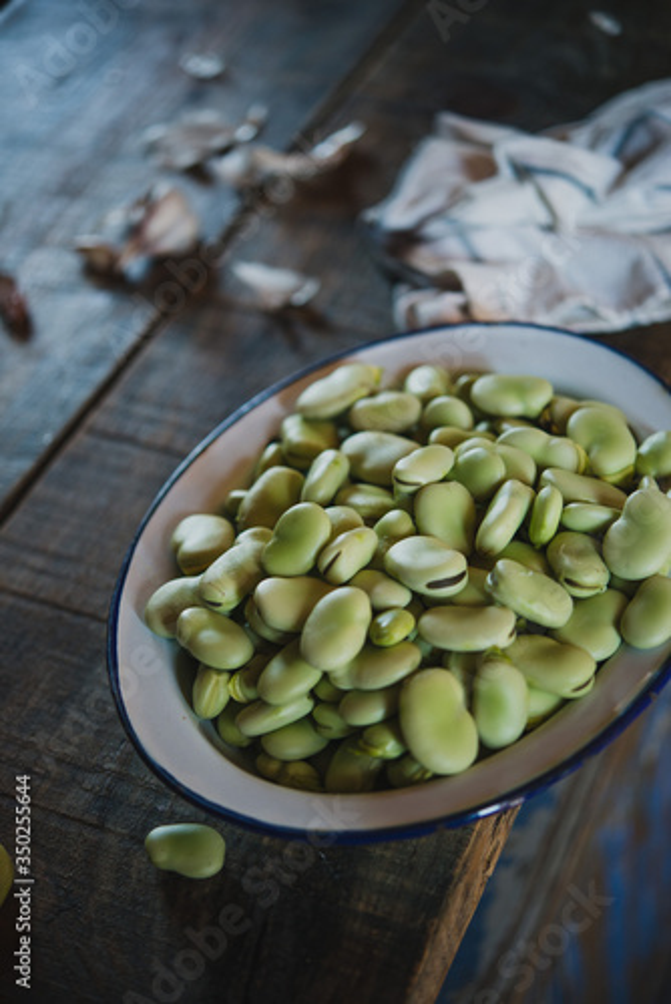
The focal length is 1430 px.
pixel (15,587) vs pixel (141,689), which is further away
pixel (15,587)
From where the camera sits, does pixel (33,792) lie nearer than the green fava bean at (467,627)? Yes or no?
no
Could you estimate how far pixel (81,838) is from the camera? Give it in mm.
413 mm
